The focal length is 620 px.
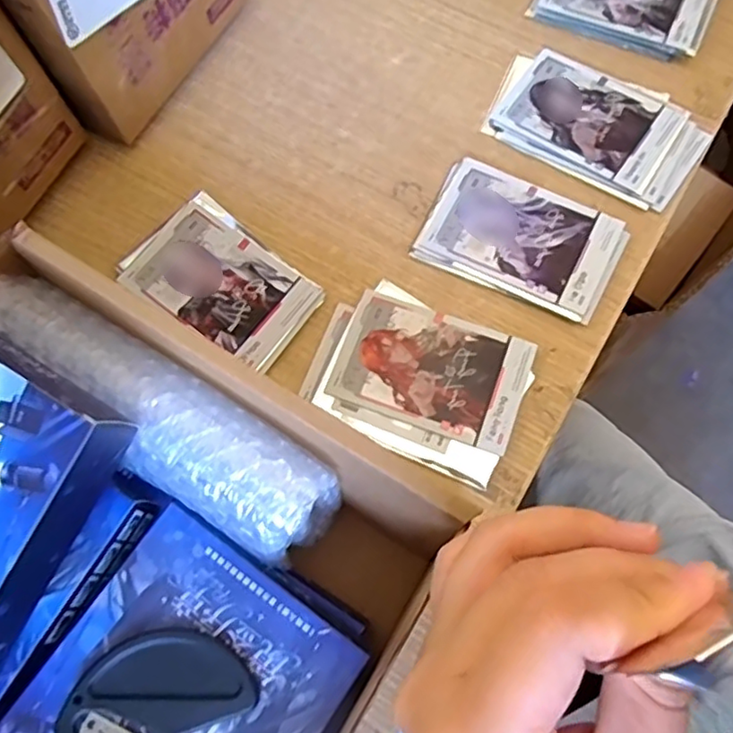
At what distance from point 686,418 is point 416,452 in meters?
0.91

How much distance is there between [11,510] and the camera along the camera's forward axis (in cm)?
20.8

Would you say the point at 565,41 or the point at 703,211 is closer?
the point at 565,41

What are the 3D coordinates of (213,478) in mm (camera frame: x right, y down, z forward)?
(-58, 42, 235)

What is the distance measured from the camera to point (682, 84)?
393mm

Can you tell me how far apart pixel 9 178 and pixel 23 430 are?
194mm

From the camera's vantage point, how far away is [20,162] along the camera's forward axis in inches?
13.43

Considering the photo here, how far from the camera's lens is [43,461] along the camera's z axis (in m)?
0.21

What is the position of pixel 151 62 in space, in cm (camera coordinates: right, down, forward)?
(-12.6, -17.8, 36.5)

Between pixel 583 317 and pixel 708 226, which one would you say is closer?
pixel 583 317

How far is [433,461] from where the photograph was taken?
321 millimetres

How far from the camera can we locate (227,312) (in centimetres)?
34.4

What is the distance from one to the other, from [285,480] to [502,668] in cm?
11.9

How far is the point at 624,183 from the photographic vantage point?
0.37 meters

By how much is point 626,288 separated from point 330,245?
0.558 feet

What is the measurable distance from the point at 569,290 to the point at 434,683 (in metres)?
0.24

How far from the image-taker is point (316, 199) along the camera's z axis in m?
0.37

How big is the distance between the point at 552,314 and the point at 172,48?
0.28 metres

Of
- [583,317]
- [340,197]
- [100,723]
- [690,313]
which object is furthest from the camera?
[690,313]

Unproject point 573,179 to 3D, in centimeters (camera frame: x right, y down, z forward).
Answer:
(12.4, -11.2, 37.4)

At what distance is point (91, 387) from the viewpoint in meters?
0.24

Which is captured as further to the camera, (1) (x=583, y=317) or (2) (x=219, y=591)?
(1) (x=583, y=317)

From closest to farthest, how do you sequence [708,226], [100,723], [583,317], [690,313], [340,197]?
[100,723]
[583,317]
[340,197]
[708,226]
[690,313]
